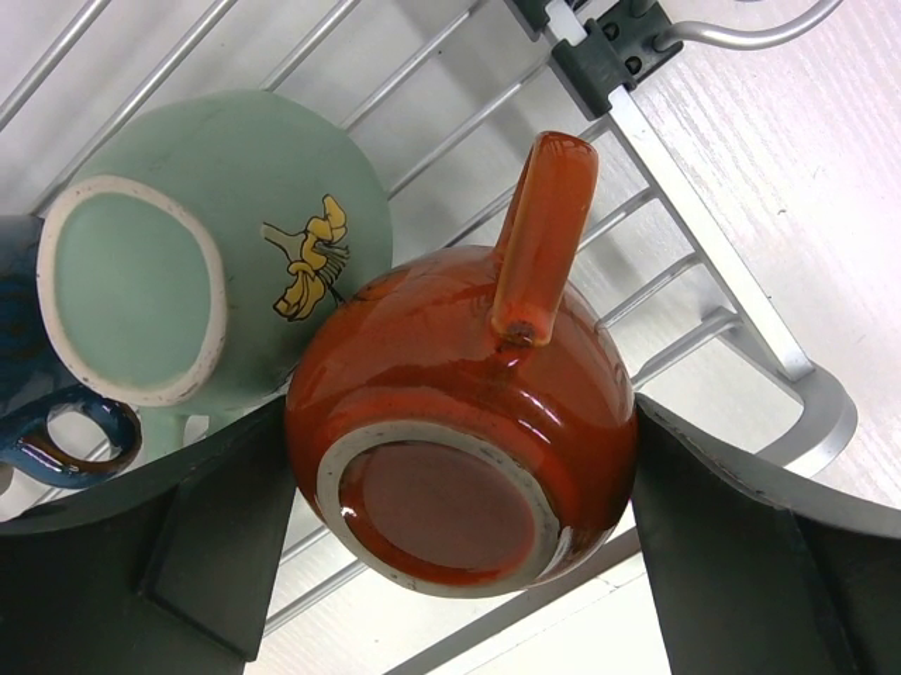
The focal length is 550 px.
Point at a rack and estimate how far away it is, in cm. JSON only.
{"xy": [746, 322], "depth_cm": 14.6}
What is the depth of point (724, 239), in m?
0.136
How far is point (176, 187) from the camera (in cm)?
10.9
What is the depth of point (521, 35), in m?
0.185
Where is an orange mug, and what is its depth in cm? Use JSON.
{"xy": [461, 428], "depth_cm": 9.6}
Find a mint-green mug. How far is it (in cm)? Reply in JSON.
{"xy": [207, 238], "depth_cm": 11.0}
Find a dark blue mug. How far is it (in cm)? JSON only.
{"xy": [38, 390], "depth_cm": 14.8}
